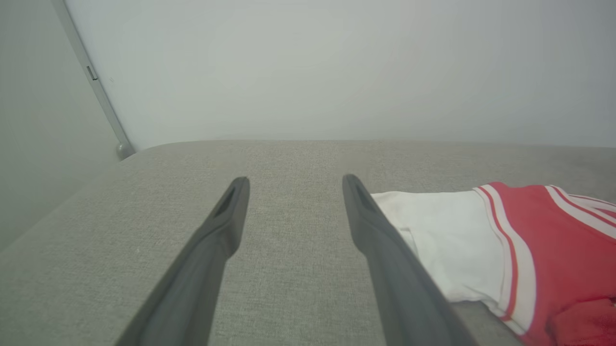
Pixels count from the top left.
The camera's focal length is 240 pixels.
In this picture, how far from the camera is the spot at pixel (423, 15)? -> around 46.7 cm
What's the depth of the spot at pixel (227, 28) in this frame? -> around 52.8 cm
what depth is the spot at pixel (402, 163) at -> around 33.3 cm
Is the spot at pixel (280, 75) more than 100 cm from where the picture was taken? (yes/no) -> no
